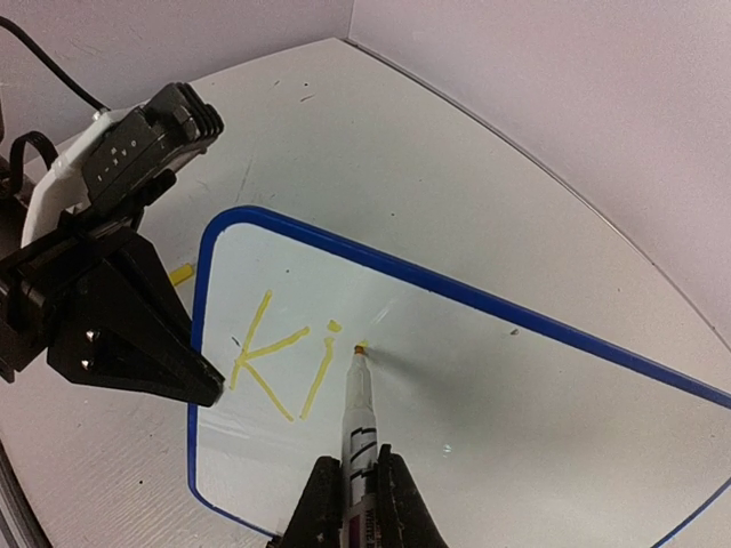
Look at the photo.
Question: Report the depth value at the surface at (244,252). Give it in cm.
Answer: 13.5 cm

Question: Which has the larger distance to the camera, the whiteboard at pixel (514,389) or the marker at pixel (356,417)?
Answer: the whiteboard

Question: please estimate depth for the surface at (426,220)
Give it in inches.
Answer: 16.5 in

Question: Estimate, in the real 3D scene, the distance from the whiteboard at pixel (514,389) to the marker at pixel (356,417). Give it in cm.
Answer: 6.5 cm

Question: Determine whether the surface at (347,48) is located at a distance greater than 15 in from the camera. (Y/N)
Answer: Y

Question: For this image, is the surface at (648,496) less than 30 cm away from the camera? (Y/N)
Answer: Y

